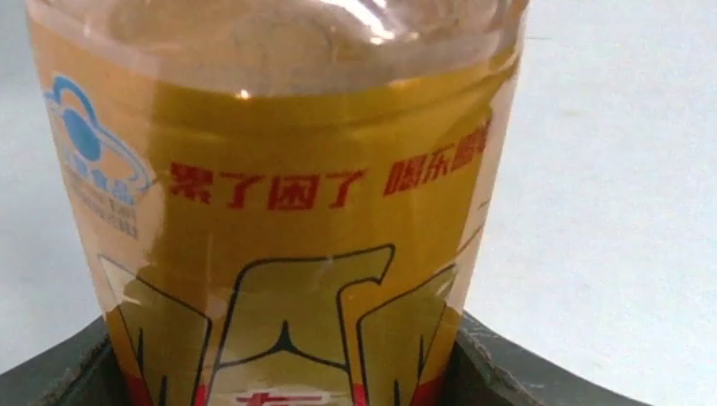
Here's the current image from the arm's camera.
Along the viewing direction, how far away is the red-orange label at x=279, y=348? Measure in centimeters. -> 8.1 cm
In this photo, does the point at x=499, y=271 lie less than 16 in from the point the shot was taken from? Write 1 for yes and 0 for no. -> 1
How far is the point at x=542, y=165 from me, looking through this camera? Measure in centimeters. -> 27.7 cm
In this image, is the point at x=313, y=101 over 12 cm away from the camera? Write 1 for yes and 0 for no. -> 0
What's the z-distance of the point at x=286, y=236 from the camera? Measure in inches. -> 2.8 in
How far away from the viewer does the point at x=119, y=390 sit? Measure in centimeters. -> 10.5 cm
